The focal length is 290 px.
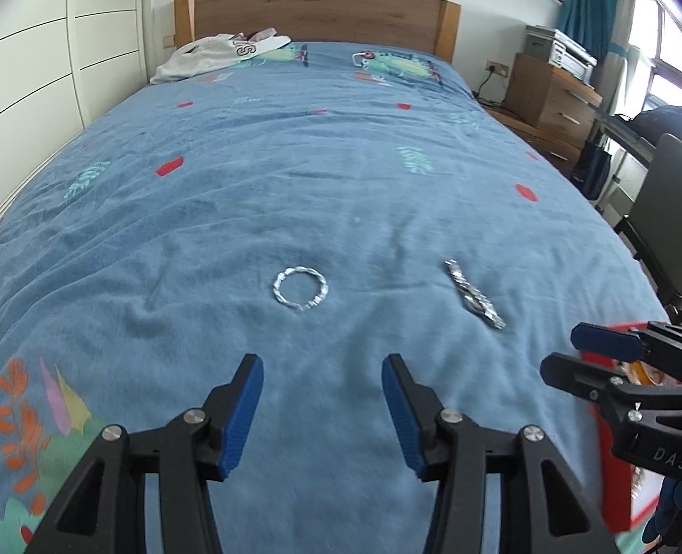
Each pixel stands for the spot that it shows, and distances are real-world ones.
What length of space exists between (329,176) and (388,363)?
268mm

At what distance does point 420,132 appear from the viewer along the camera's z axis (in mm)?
496

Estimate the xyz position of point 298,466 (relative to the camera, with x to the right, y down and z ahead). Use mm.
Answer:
(-23, 109, 142)

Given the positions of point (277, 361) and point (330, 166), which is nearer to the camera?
point (277, 361)

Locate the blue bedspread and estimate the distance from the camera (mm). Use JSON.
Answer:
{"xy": [327, 178], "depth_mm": 326}

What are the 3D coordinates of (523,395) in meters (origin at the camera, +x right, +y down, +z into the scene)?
(0.139, 0.087, 0.175)

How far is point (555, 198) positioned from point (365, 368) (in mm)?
496

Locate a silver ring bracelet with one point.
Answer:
(301,288)

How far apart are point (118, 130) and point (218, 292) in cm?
60.0

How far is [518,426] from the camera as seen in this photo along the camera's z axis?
15.9 centimetres

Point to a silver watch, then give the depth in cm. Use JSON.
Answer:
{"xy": [473, 294], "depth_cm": 23.5}

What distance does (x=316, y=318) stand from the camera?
0.205m

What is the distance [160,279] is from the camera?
0.687 ft

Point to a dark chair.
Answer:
[669,211]

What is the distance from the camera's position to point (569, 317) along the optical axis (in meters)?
0.233

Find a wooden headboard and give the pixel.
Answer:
(313, 16)

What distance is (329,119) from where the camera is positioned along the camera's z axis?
1.550 feet

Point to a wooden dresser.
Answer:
(551, 92)

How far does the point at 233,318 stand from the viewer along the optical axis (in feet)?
0.648

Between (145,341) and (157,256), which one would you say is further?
(157,256)

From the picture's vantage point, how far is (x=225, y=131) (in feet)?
1.337

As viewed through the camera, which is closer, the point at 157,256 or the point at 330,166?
the point at 157,256

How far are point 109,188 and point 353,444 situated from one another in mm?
414
